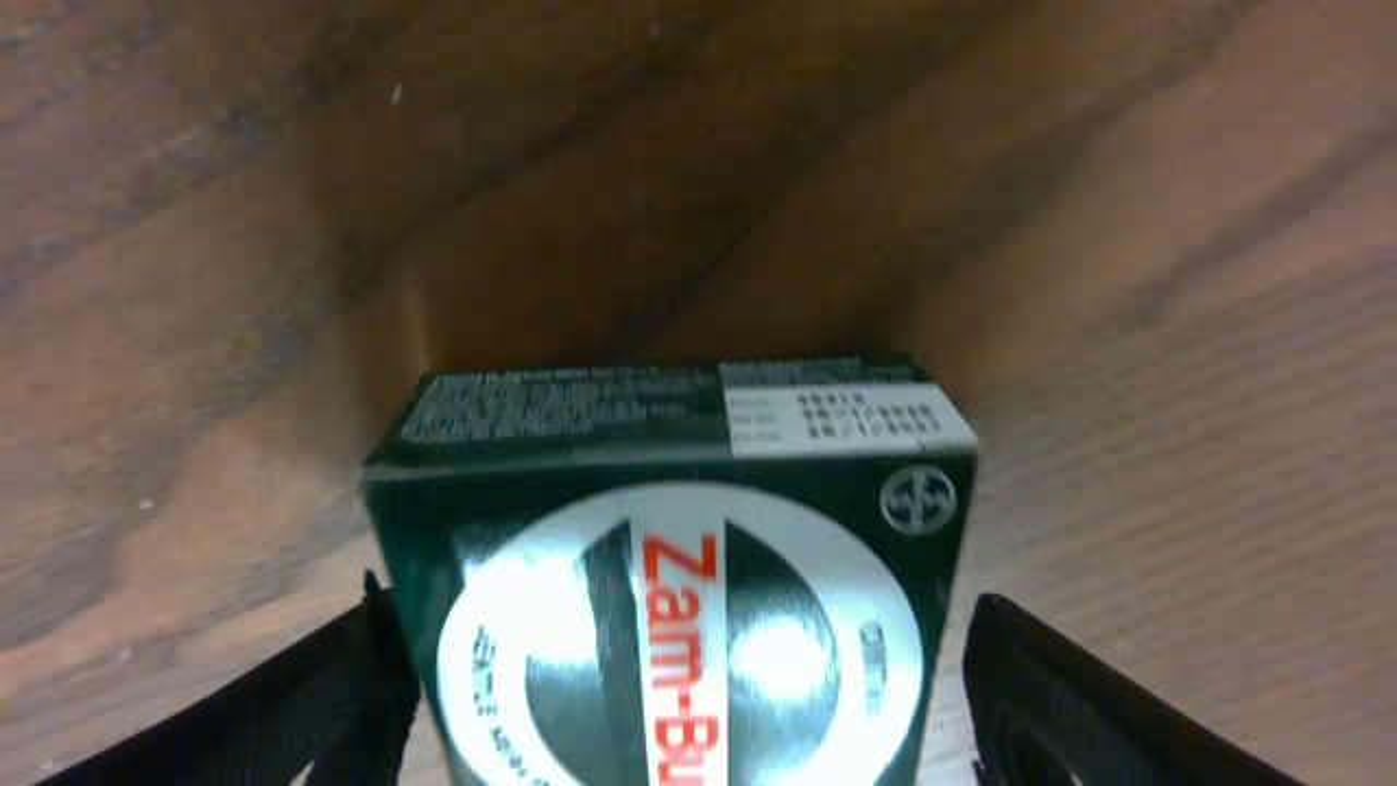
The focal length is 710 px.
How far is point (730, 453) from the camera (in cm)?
7.0
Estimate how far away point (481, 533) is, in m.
0.072
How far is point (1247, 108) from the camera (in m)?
0.080
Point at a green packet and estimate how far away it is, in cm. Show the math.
Pixel: (671, 531)
Edge pixels: (391, 572), (952, 572)
Apparent size = 952 - 391 = 561 px
Physical size ≈ 5.9 cm
Depth = focal length × physical size / apparent size = 710 × 5.9 / 561 = 7.5 cm
